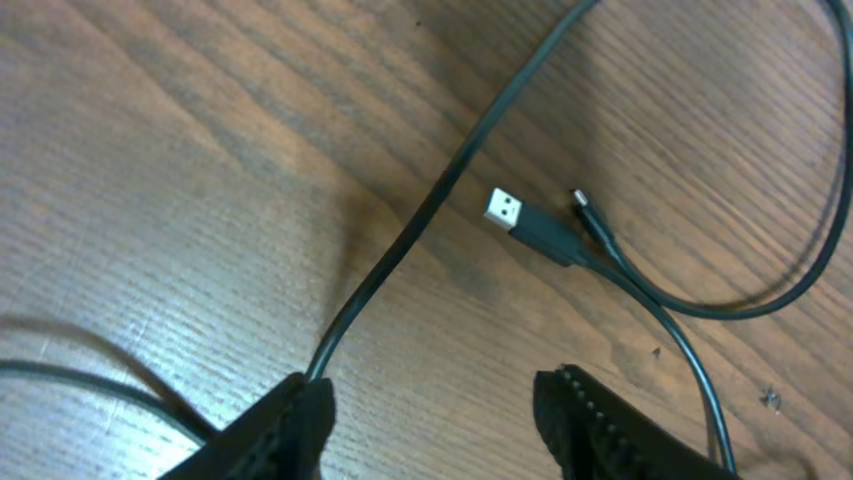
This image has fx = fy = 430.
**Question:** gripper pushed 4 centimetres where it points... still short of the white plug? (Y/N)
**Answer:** Y

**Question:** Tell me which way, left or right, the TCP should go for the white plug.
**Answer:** right

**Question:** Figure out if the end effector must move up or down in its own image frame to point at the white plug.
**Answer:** up

